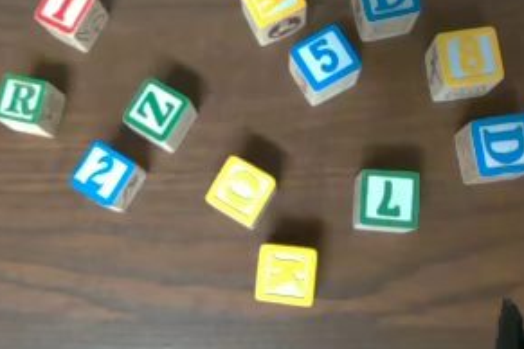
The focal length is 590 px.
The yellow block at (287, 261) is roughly 2.9 cm across.
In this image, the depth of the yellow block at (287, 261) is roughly 31.1 cm.
